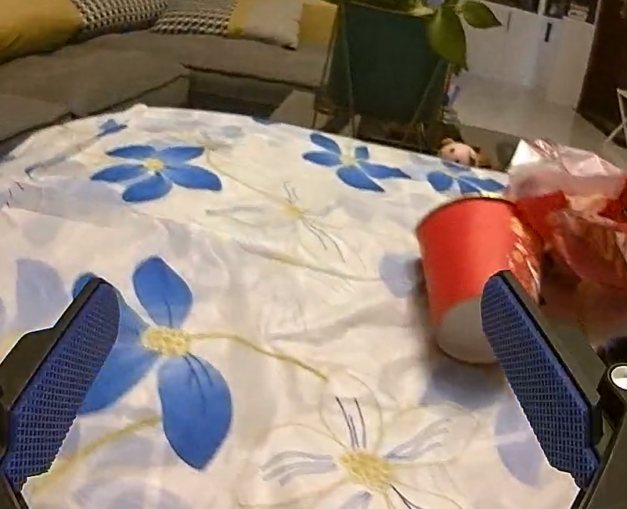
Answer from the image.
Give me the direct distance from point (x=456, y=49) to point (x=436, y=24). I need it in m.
Roughly 0.041 m in a straight line.

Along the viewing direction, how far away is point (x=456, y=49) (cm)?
49.0 cm or so.

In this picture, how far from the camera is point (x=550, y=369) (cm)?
That's 8.1 cm.

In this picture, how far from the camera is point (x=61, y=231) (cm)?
Around 24.7 cm.

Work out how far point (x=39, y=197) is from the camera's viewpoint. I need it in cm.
I'd say 26.6 cm.

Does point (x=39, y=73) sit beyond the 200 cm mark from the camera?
no

